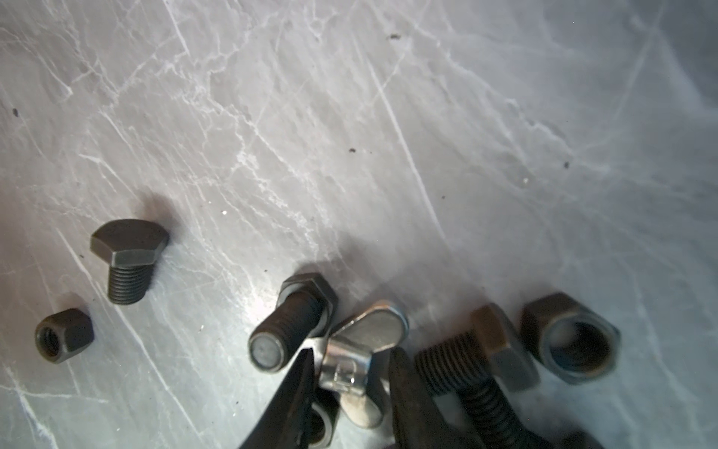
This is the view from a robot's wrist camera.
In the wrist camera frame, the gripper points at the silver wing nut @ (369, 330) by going up.
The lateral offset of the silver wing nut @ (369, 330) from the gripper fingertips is 0.8 cm right.
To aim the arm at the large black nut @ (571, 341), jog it 7.1 cm right and 1.9 cm up.
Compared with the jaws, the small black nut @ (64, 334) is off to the left.
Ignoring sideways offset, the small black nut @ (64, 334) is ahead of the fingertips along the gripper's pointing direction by 2.5 cm.
